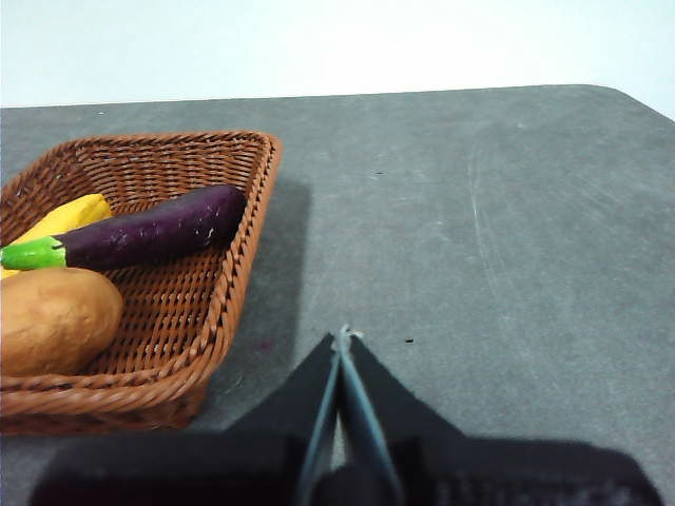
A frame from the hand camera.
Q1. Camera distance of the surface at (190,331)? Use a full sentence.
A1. The camera sees the surface at (190,331) at a depth of 28.8 cm.

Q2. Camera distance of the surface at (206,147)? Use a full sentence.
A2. The camera sees the surface at (206,147) at a depth of 41.2 cm.

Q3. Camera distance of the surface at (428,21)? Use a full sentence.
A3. The camera sees the surface at (428,21) at a depth of 66.9 cm.

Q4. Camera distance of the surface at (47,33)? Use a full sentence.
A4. The camera sees the surface at (47,33) at a depth of 65.9 cm.

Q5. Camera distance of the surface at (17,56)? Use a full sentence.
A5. The camera sees the surface at (17,56) at a depth of 67.4 cm.

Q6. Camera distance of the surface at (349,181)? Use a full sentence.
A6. The camera sees the surface at (349,181) at a depth of 47.7 cm.

